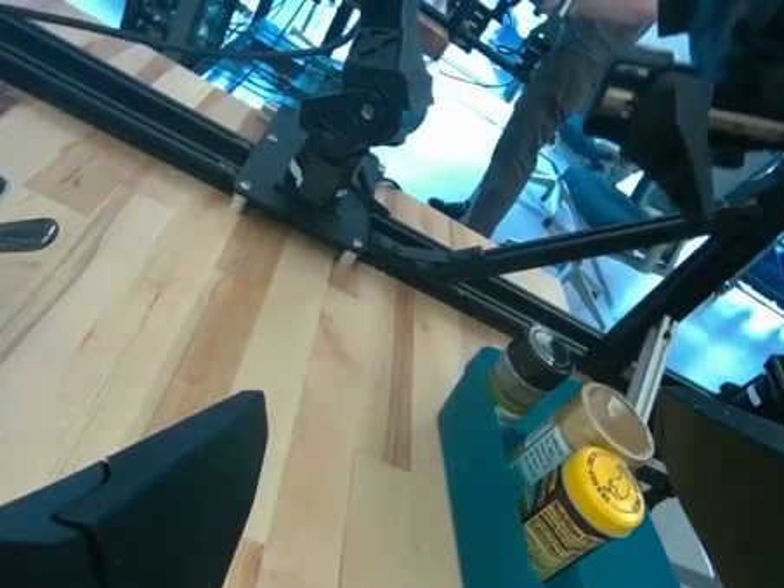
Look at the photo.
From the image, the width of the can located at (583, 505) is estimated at 4.5 centimetres.
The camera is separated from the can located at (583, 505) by 29.9 centimetres.
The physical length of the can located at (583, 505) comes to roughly 7.0 centimetres.
